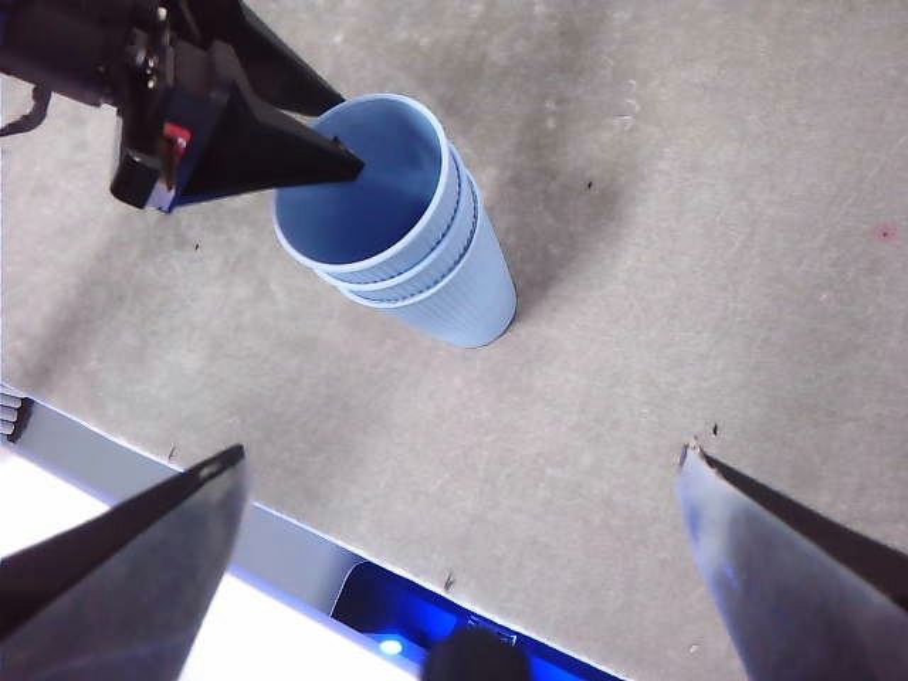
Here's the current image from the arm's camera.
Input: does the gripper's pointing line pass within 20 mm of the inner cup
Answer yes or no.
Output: no
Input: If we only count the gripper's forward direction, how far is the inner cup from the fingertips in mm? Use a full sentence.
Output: In the pointing direction, the distance still to close between the jaws and the inner cup is 181 mm.
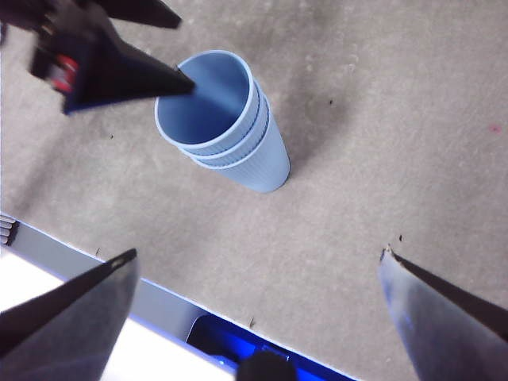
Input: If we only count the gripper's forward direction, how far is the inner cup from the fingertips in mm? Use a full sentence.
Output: In the pointing direction, the distance still to close between the jaws and the inner cup is 191 mm.
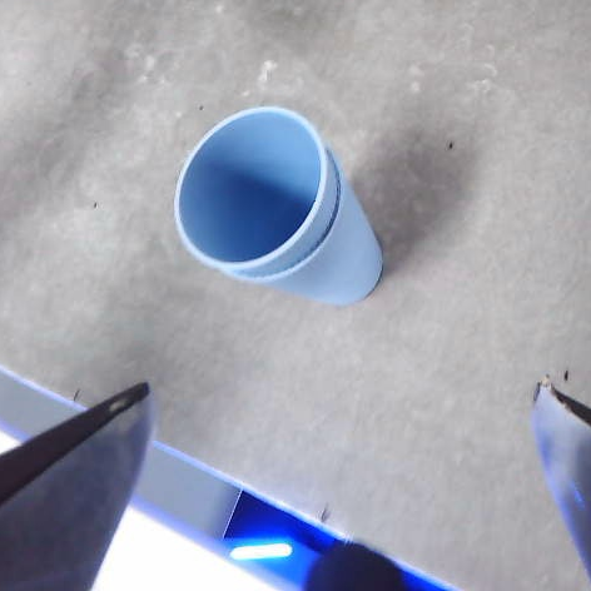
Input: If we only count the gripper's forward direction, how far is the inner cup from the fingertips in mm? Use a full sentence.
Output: In the pointing direction, the distance still to close between the jaws and the inner cup is 196 mm.
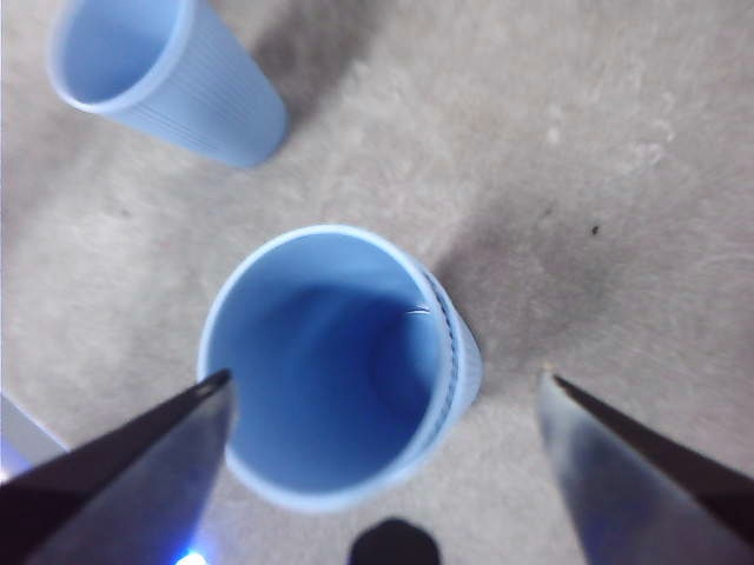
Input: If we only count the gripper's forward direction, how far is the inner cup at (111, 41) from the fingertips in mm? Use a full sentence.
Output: In the pointing direction, the distance still to close between the jaws and the inner cup at (111, 41) is 189 mm.
